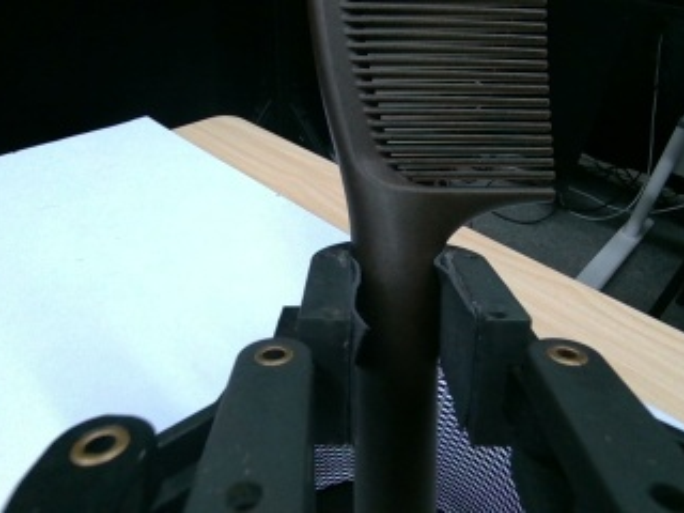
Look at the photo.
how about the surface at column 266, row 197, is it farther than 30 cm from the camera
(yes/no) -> Yes
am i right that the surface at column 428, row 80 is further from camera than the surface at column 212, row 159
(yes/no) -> No
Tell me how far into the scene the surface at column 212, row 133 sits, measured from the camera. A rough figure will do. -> 48 cm
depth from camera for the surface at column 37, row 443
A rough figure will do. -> 20 cm
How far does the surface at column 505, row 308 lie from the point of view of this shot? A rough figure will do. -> 8 cm
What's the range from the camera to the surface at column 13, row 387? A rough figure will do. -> 22 cm
